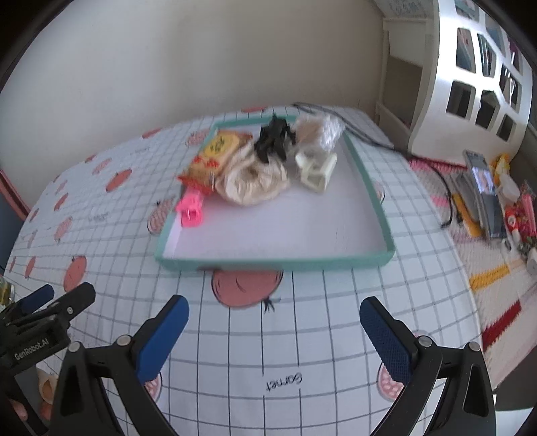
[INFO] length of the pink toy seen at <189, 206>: 0.05 metres
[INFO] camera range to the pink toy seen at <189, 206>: 0.22 metres
